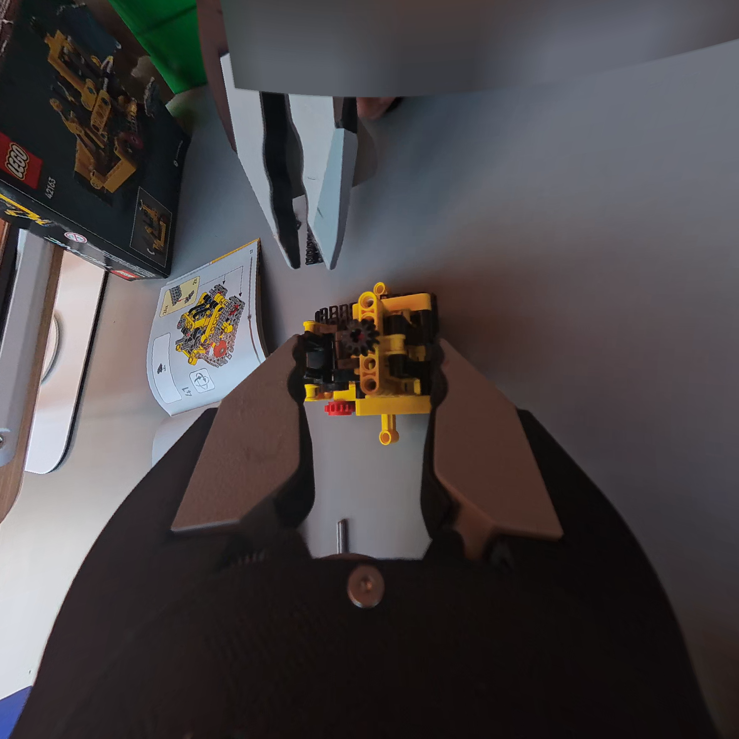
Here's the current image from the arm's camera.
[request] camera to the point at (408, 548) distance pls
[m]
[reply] 0.165 metres
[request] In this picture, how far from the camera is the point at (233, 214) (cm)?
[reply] 25.8 centimetres
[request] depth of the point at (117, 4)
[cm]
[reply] 24.3 centimetres
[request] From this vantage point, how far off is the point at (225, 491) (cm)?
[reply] 6.8 centimetres
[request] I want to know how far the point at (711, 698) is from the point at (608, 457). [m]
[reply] 0.090 metres
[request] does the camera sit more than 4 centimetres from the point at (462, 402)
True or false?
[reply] true
